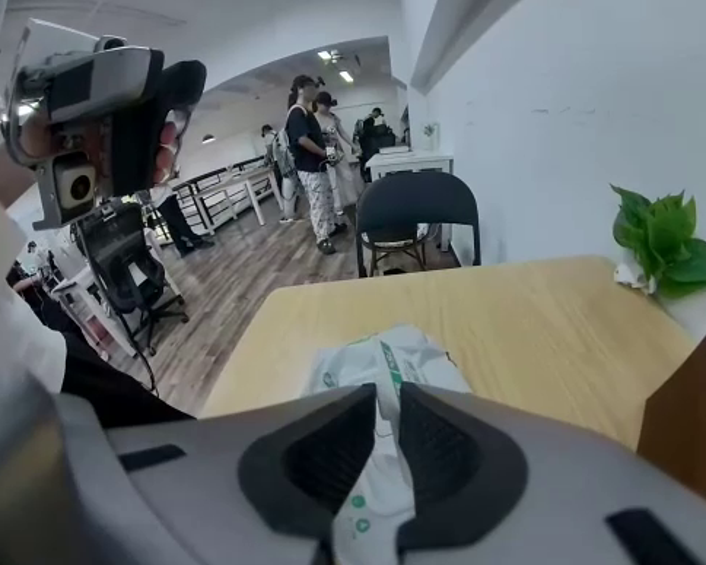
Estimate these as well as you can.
camera to the surface at (447, 149) distance pls
Roughly is fine. Write numbers in words.
One thousand four hundred eighty-two millimetres

What is the Euclidean distance between the surface at (534, 361) and the surface at (479, 132)? Roughly is fine. Write numbers in words.
One thousand ninety millimetres

Depth estimate for the surface at (384, 174), please. Roughly is fine. Write numbers in words.
One thousand five hundred seven millimetres

